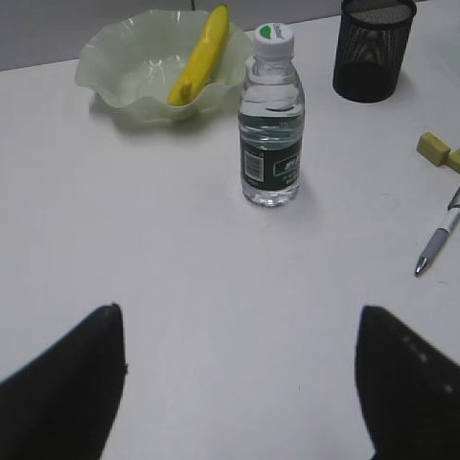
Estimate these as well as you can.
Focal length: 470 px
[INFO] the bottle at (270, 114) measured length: 0.168 meters.
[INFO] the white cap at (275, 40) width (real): 0.029 meters.
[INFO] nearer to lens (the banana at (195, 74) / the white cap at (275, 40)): The white cap.
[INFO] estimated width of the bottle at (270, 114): 0.055 meters.
